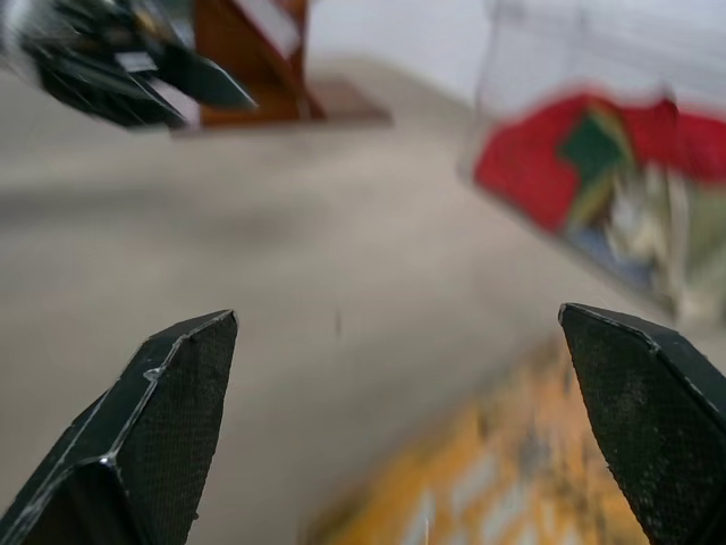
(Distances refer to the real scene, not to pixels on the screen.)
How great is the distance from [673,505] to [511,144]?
44.1 centimetres

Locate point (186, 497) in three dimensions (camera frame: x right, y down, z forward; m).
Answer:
(-0.027, 0.036, 0.071)

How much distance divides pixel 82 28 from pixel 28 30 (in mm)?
26

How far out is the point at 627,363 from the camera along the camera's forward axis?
76 millimetres

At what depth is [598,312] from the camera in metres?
0.087

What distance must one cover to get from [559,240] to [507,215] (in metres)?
0.058

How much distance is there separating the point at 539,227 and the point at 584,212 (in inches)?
1.92

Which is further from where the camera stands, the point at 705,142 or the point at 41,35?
the point at 705,142

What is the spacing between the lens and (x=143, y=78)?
0.800ft

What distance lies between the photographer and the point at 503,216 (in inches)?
18.26

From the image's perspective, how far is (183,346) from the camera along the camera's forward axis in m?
0.076

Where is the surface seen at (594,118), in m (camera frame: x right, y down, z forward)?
(0.207, -0.134, 0.384)

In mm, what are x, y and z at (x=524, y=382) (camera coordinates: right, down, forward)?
(102, 66, 271)

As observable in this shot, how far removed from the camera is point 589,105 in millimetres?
384

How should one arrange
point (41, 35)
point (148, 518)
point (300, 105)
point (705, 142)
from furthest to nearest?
point (300, 105), point (705, 142), point (41, 35), point (148, 518)

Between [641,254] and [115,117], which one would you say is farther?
[641,254]

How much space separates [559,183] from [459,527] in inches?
13.37

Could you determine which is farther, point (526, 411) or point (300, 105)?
point (300, 105)

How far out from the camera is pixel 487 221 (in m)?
0.451

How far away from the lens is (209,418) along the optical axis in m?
0.082

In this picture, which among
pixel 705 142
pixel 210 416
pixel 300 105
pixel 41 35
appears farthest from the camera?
pixel 300 105

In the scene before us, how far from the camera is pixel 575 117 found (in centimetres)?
39.7
